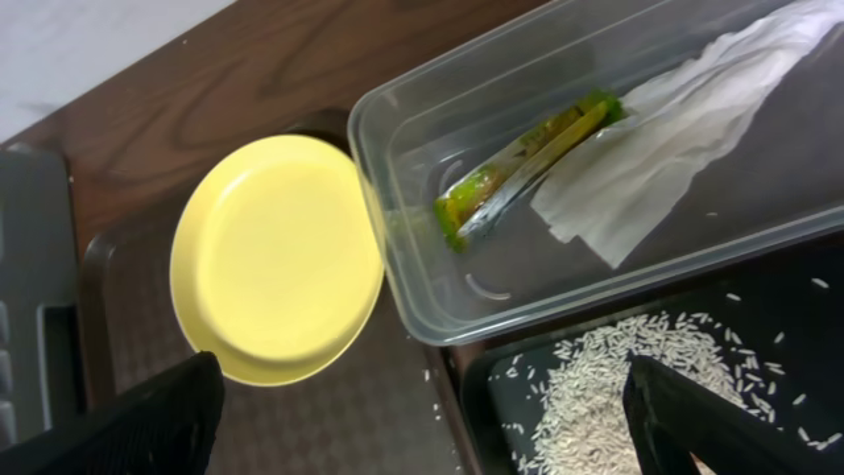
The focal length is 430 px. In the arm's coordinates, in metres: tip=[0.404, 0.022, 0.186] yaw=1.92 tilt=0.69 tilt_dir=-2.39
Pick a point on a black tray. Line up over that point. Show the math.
Black tray: pixel (786, 305)
Spot straight below the gripper: (512, 347)
Error right in the image ≈ 0.148 m
Error up in the image ≈ 0.025 m
Image right, in the arm's axes = (cos(yaw), sin(yaw)) = (cos(1.92), sin(1.92)) = (-0.342, 0.940)
Image up, in the arm's axes = (-sin(yaw), cos(yaw)) = (-0.940, -0.342)
Move = error right × image right + error up × image up = 0.148 × (-0.342, 0.940) + 0.025 × (-0.940, -0.342) = (-0.074, 0.131) m
Goal = tip + move = (0.404, 0.022) + (-0.074, 0.131) = (0.330, 0.153) m
Length of the move = √((-0.074)² + 0.131²) = 0.150 m
Already lined up (within 0.02 m)? 0.150 ≥ 0.02, so no
